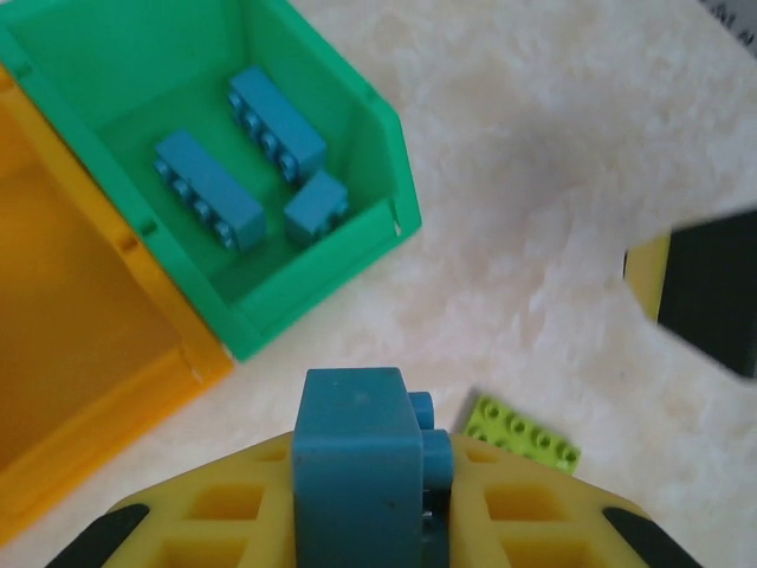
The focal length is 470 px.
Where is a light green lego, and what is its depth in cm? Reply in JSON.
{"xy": [522, 432], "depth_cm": 24.7}
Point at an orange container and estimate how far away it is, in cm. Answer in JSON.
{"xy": [71, 354], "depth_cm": 23.5}
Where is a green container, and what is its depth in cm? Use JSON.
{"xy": [381, 155], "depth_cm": 22.9}
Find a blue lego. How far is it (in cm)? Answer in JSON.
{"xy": [355, 439], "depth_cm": 6.8}
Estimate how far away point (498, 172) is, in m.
0.307
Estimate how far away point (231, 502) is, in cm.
7.2
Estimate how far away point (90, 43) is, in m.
0.227
